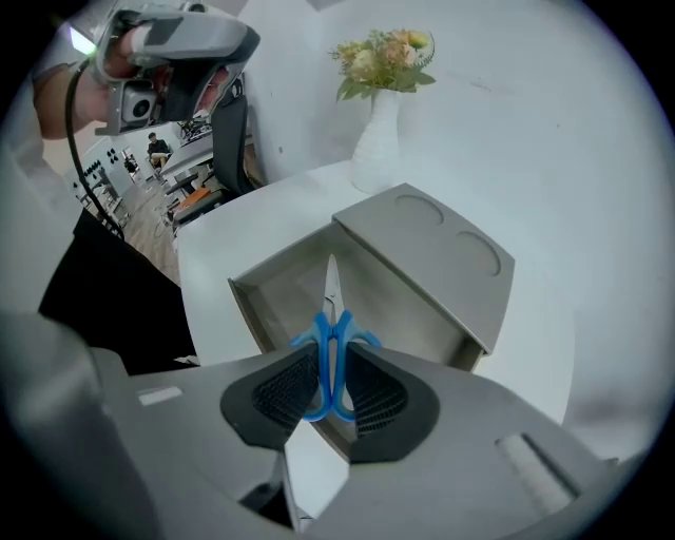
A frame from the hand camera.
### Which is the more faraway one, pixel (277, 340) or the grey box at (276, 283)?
the grey box at (276, 283)

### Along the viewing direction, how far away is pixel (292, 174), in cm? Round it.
67 cm

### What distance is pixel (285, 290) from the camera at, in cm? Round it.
19 cm

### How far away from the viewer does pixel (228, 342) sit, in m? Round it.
0.15 m

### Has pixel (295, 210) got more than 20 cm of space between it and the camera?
yes

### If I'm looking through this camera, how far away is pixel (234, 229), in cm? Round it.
26 cm

